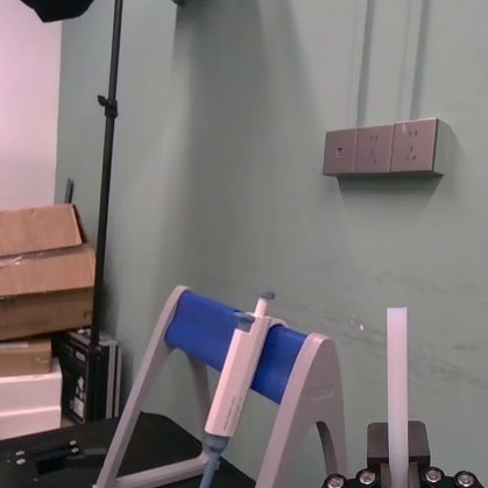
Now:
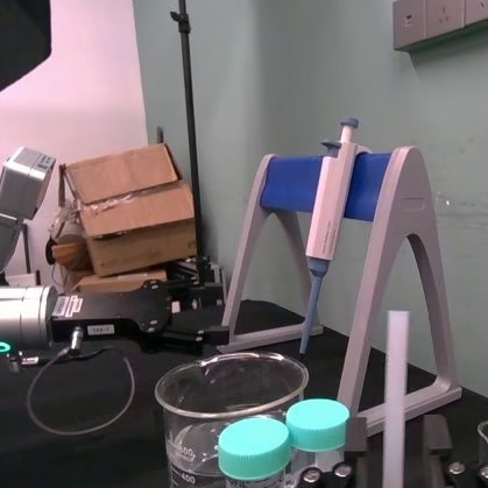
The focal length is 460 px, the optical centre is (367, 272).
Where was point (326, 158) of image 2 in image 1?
[238, 332]
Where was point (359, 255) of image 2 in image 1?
hidden
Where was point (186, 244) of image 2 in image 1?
[81, 313]
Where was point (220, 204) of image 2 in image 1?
[127, 276]
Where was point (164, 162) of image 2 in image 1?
[69, 224]
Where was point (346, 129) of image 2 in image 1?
[262, 302]
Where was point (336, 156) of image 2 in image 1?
[248, 331]
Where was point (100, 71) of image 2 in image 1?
[10, 113]
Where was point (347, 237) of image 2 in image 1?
hidden
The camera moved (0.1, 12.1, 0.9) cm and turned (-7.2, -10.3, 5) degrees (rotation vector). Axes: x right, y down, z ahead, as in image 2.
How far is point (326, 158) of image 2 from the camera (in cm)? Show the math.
Match in image 1: (238, 332)
Lens distortion: small
Corrected for the turn = (238, 332) rotated by (7.2, 10.3, -5) degrees = (328, 280)
Shift in y = 280 − 158 = 122 px
Pixels from centre = 280 − 272 = 8 px
Depth = (focal length × move down − pixels from centre × move ahead) ÷ shift = (460 × 12.1 − 8 × 0.9) ÷ 122 = (5566 − 7.2) ÷ 122 = 5558.8 ÷ 122 = 45.6 cm
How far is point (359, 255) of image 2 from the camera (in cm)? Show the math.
Match in image 1: hidden, so can't triangulate
Depth by eye ≈ 109.7 cm
